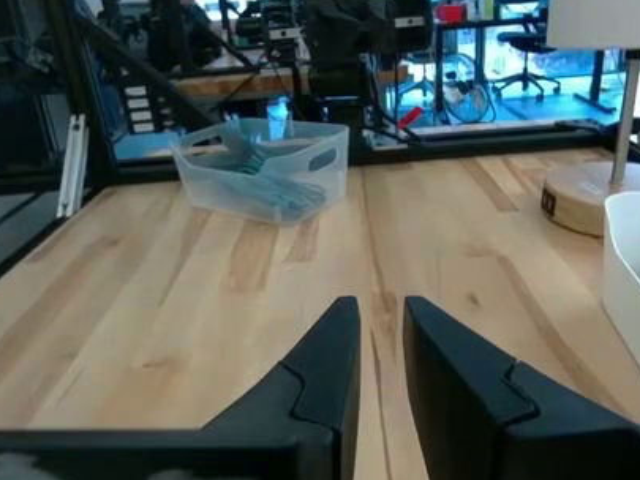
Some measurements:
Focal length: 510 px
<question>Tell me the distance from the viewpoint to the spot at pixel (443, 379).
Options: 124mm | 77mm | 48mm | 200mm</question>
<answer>77mm</answer>
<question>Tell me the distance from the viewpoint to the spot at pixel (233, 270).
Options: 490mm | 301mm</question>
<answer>490mm</answer>
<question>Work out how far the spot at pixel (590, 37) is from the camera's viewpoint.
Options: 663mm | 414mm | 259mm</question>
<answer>414mm</answer>
